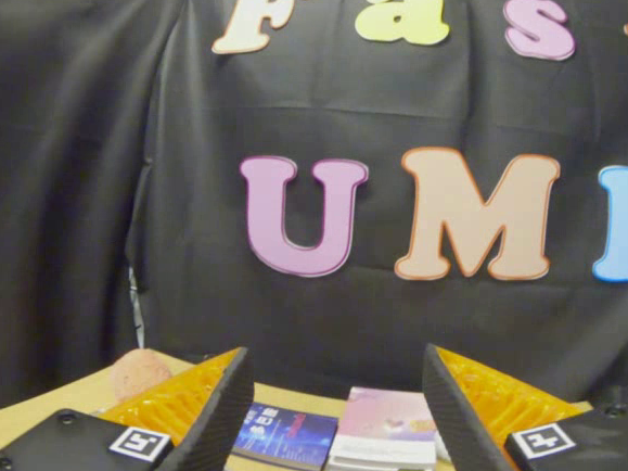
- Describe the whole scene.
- A gripper with two orange-lined fingers and black-and-white square markers reaches over a light wooden table with a blue book, a pinkish book and a round pinkish object on it. Behind the table hangs a black cloth decorated with large colourful letters, some of them cut off by the edges of the picture.
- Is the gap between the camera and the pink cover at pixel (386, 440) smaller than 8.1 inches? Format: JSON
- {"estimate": false}
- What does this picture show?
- It shows a gripper's two fingers over a table with books, in front of a black cloth with colourful letters on it.
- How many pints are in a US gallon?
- Eight pints
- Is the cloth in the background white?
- No, the cloth is black.
